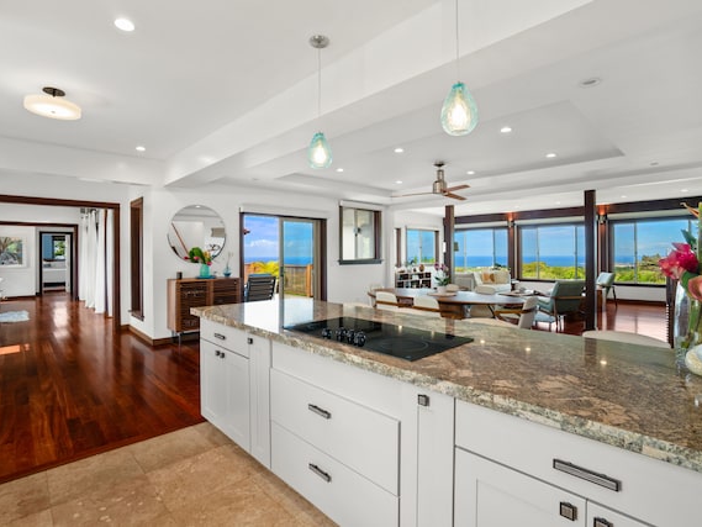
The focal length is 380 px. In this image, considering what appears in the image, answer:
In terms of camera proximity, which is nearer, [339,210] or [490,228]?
[339,210]

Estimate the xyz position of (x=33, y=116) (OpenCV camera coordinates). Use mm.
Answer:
(-2965, -1373, 3609)

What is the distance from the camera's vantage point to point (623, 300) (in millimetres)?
10049

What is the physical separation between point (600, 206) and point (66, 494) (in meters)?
10.9

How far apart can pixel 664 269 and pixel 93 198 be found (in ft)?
23.5

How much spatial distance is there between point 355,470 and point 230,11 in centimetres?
238

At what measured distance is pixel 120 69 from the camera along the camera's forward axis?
2.73 meters

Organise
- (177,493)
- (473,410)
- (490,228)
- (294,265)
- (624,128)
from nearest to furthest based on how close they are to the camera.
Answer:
1. (473,410)
2. (177,493)
3. (624,128)
4. (294,265)
5. (490,228)

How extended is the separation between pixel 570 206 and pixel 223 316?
1036 cm

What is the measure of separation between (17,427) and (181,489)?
167 cm

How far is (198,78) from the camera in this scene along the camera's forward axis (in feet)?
9.41

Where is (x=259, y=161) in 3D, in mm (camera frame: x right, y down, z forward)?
(-937, -1051, 3952)

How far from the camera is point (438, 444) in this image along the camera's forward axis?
129 cm

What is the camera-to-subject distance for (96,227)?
843cm

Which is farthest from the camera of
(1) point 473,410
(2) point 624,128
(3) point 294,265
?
(3) point 294,265

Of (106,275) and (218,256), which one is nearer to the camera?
(218,256)

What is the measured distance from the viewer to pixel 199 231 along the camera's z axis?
5.89m

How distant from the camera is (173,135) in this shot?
4.16 metres

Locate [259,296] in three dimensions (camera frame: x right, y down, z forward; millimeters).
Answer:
(-1519, 556, 6406)

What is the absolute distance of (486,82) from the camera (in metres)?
2.16

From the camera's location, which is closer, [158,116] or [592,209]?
[158,116]

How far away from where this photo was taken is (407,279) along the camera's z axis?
10.7m

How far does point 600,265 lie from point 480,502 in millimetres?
10611
